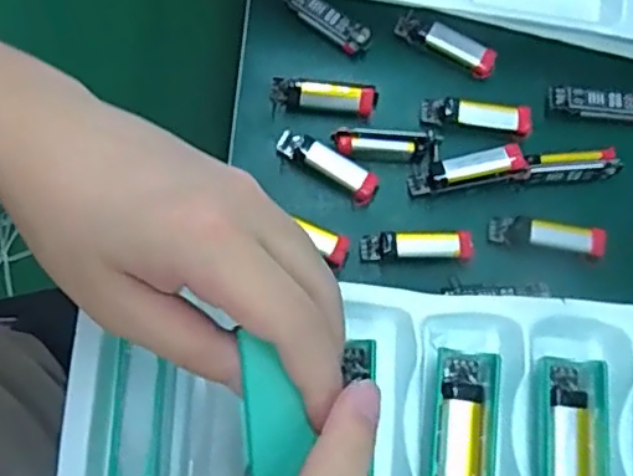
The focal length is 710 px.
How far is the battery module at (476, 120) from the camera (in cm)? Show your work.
Opposite edges: (421, 110), (532, 123)
Physical size ~ 7.2 cm
Apparent size = sqrt((532 - 421)**2 + (123 - 110)**2) = 112 px
Depth = focal length * physical size / apparent size = 710 * 7.2 / 112 = 45.6 cm
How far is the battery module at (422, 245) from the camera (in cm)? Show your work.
Opposite edges: (358, 247), (473, 247)
Physical size ~ 7.1 cm
Apparent size = 473 - 358 = 115 px
Depth = focal length * physical size / apparent size = 710 * 7.1 / 115 = 43.8 cm
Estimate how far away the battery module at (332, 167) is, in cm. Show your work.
Opposite edges: (280, 135), (374, 196)
Physical size ~ 7.1 cm
Apparent size = sqrt((374 - 280)**2 + (196 - 135)**2) = 112 px
Depth = focal length * physical size / apparent size = 710 * 7.1 / 112 = 45.0 cm
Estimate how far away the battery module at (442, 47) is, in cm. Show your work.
Opposite edges: (398, 19), (493, 69)
Physical size ~ 7.1 cm
Apparent size = sqrt((493 - 398)**2 + (69 - 19)**2) = 107 px
Depth = focal length * physical size / apparent size = 710 * 7.1 / 107 = 47.1 cm
